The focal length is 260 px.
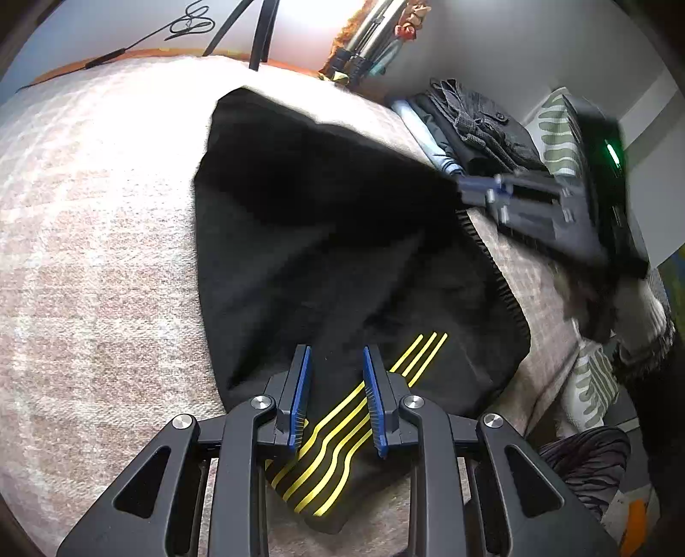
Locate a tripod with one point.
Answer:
[260, 31]

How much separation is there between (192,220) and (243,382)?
95 millimetres

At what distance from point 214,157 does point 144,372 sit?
126 millimetres

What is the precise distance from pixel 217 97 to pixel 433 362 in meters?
0.310

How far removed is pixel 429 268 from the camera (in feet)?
0.623

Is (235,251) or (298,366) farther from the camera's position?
(235,251)

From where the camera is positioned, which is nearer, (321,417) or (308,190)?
(321,417)

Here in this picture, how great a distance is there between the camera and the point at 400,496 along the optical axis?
110mm

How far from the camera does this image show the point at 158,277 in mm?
108

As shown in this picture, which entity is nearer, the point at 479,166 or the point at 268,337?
the point at 268,337

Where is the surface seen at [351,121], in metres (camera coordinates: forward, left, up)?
(0.298, -0.017, 0.213)

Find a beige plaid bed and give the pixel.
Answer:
[94,239]

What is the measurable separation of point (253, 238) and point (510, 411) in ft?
0.836

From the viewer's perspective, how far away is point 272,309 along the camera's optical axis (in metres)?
0.125

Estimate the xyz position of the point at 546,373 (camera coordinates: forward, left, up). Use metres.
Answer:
(0.250, -0.274, -0.119)

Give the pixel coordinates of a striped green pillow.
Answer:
(561, 128)

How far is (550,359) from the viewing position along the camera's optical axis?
0.272 metres

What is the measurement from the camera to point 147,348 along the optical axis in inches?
3.59

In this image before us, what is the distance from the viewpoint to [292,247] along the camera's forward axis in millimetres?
144

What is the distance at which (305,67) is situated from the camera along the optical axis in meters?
0.361
